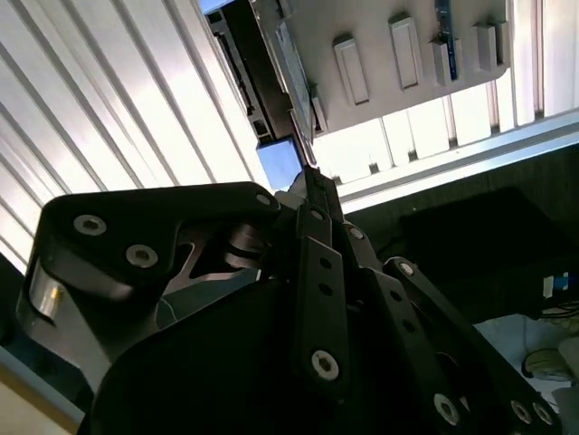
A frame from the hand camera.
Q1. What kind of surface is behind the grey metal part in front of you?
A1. It's a pale, ridged surface with long parallel grooves.

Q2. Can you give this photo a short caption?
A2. A black robotic gripper reaches toward a grey metal part against a ridged, pale background.

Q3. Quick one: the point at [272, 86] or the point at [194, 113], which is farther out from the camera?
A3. the point at [194, 113]

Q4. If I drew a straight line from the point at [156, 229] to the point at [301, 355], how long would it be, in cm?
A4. 4.5 cm

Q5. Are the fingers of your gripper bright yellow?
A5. No, they're black.

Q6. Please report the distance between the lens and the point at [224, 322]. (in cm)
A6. 7.4 cm

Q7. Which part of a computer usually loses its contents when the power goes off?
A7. The RAM.

